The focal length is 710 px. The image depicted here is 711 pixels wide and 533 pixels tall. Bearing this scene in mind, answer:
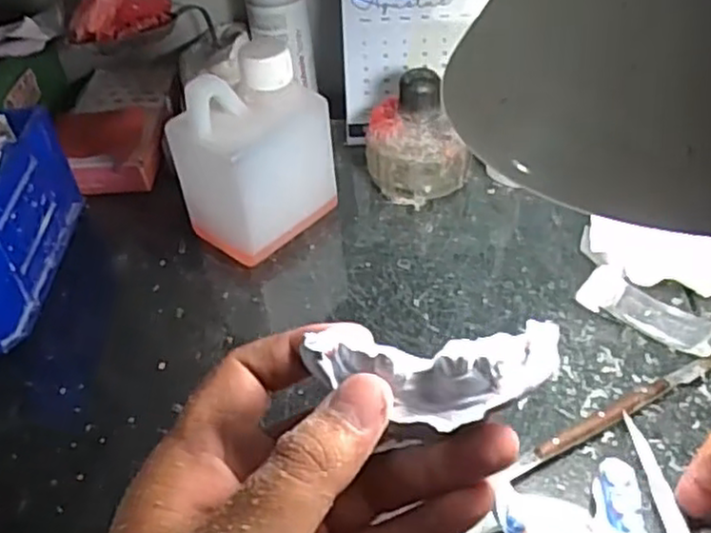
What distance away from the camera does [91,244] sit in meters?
0.513

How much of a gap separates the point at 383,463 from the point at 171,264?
294 mm

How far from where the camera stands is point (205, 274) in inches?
19.09

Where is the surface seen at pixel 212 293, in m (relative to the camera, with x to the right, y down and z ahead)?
(-0.095, 0.018, 0.470)

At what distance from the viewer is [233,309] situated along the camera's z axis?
1.505ft

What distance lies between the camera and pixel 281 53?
1.446 feet

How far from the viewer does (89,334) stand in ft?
1.489

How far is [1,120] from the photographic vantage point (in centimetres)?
48.9

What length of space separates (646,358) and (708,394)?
0.119 ft

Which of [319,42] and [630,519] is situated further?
[319,42]

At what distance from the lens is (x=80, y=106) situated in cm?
59.7

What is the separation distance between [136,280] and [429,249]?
0.202 meters

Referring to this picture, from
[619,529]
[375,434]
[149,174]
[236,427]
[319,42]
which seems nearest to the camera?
[375,434]

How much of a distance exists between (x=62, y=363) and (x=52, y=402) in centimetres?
3.2

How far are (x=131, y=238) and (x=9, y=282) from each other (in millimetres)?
98

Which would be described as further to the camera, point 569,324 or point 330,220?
point 330,220

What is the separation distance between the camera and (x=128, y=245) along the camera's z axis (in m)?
0.510

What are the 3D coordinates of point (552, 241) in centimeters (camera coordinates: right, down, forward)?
(13.3, -1.7, 48.3)

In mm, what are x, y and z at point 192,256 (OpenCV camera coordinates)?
(-115, -7, 500)

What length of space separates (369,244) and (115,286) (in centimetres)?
17.7

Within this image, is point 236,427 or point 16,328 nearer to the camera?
point 236,427

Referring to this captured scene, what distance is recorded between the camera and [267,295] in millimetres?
467

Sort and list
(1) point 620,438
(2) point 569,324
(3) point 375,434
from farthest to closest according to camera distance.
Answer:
(2) point 569,324
(1) point 620,438
(3) point 375,434
